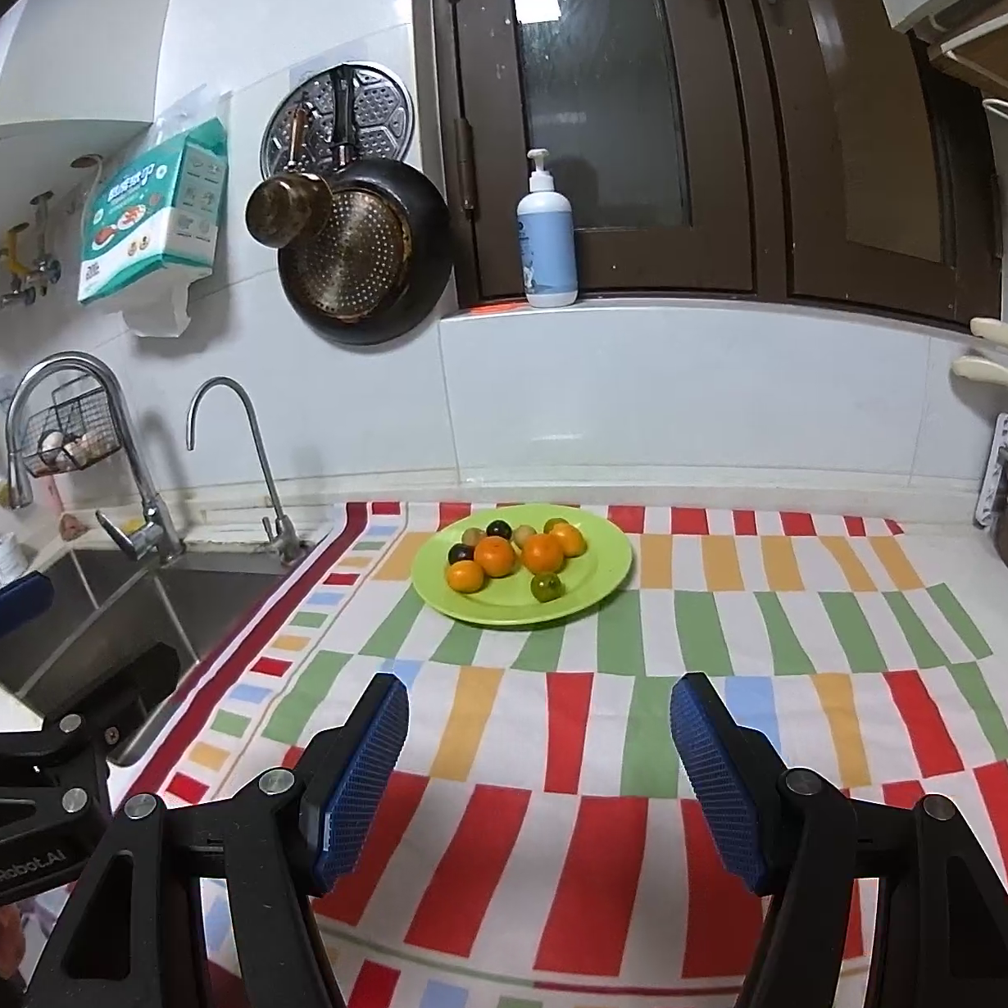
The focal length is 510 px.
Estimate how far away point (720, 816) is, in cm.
7.9
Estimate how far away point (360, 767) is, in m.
0.084
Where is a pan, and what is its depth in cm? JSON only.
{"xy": [360, 261], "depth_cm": 45.6}
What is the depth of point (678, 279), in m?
0.523
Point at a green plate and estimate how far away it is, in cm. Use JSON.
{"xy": [597, 589], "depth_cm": 44.9}
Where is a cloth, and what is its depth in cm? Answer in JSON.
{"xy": [757, 701], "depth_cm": 33.5}
